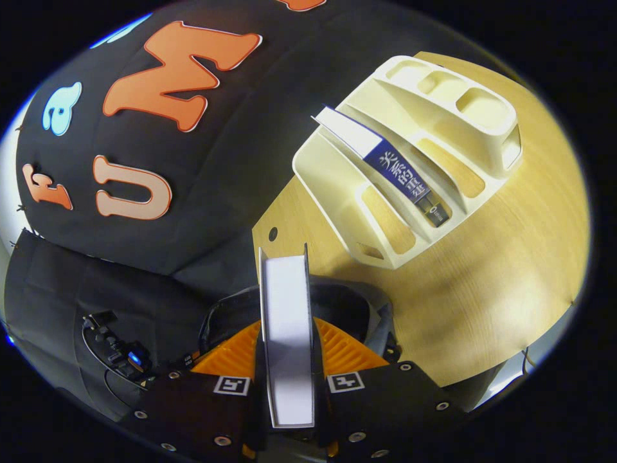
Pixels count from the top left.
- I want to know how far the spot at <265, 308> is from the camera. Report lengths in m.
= 0.122
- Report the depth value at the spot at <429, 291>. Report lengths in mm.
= 286
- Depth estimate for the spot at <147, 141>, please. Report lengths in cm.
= 36.5
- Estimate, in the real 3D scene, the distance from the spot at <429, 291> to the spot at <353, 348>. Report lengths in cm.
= 26.3
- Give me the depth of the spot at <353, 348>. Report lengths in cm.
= 9.6
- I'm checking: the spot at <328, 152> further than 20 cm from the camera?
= yes
